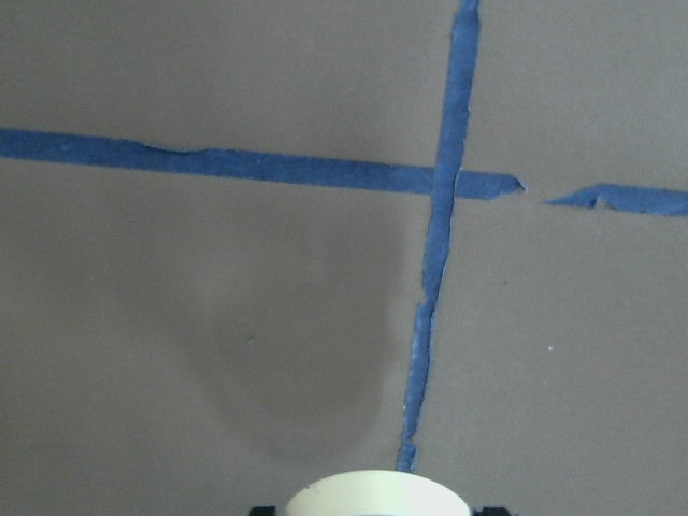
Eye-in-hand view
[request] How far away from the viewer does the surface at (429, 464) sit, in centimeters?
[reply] 21.2cm
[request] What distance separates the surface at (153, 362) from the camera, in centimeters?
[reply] 19.3cm
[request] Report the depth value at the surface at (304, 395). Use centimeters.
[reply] 20.1cm
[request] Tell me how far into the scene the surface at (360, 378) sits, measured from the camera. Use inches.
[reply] 7.9in
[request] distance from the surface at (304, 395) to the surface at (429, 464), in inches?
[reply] 2.5in
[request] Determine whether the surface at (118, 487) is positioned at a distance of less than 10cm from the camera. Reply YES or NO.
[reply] NO
